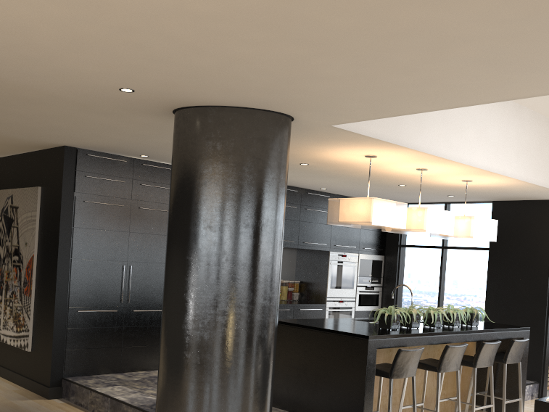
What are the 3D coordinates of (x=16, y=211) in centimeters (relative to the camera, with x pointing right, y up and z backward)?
(-308, -6, -752)

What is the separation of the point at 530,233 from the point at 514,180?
2.01 metres

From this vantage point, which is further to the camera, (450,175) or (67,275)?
(450,175)

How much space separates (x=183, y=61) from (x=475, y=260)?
24.0ft

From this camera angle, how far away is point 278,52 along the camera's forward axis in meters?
3.42

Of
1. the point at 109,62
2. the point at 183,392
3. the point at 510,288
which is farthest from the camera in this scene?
the point at 510,288

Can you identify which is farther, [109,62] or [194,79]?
[194,79]

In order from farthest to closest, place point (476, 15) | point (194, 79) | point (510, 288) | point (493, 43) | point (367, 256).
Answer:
point (367, 256)
point (510, 288)
point (194, 79)
point (493, 43)
point (476, 15)

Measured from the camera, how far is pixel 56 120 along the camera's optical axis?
5509 millimetres

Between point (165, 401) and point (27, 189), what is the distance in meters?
3.82

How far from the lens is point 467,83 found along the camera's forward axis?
3794 millimetres

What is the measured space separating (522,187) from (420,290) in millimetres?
2949

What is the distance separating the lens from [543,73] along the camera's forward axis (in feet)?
11.6

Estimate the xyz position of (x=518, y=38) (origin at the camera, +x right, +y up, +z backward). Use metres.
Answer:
(1.10, 0.75, -3.05)

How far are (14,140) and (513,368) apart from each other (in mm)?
6176

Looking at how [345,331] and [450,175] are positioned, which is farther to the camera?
[450,175]

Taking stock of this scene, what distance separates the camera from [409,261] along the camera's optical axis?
1062 centimetres

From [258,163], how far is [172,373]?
166 centimetres

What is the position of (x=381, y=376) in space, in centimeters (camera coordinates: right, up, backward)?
(96, -152, -567)

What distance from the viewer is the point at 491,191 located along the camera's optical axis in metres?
8.53

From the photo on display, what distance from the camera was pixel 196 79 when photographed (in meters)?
4.00

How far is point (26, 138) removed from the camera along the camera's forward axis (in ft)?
21.6

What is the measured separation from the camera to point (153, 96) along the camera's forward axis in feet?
14.7
